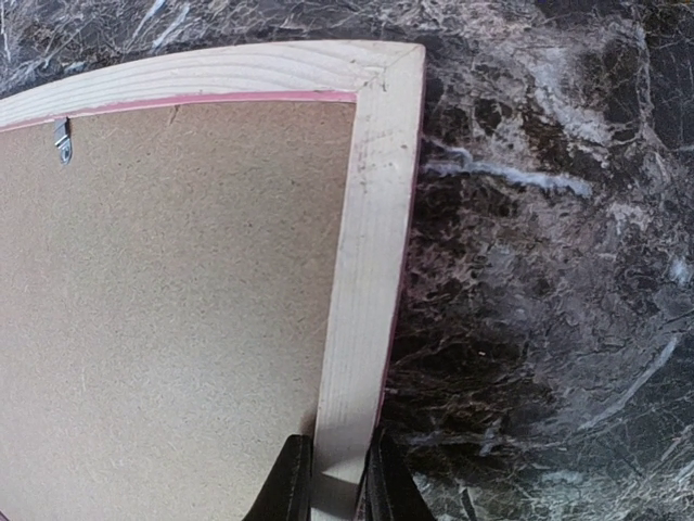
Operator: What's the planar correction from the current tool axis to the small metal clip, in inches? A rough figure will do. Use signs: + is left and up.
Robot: 4, 3
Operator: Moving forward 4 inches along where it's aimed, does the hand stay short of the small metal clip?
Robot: No
